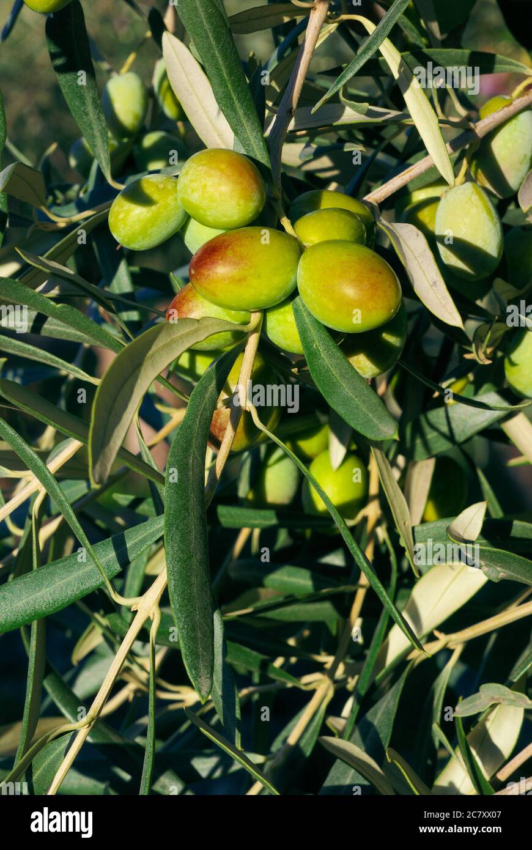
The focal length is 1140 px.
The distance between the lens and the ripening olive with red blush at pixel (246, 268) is twenty-two centimetres.
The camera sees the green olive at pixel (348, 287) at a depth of twenty-two centimetres.
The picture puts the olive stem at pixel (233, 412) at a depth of twenty-four centimetres.
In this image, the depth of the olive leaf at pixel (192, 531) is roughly twenty-two centimetres.
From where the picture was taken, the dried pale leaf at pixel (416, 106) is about twenty-four centimetres away.
